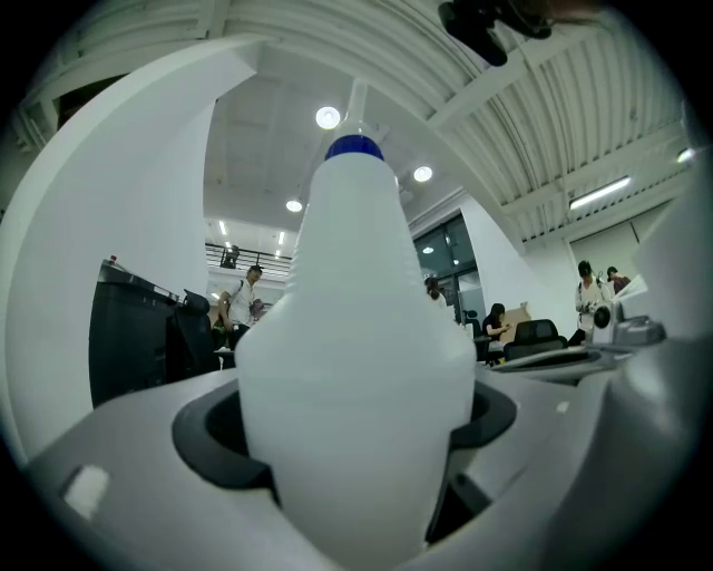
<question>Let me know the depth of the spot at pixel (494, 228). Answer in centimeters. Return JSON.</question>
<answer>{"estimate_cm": 348.9}</answer>
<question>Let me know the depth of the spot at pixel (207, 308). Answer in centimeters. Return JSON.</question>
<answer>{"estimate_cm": 109.3}</answer>
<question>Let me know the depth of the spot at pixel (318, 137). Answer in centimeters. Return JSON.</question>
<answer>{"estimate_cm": 342.6}</answer>
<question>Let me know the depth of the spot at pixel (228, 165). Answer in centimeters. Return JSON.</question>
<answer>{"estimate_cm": 368.2}</answer>
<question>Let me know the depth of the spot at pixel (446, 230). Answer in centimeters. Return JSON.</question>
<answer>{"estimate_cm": 514.2}</answer>
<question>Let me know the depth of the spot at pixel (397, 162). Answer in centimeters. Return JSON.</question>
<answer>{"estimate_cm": 400.3}</answer>
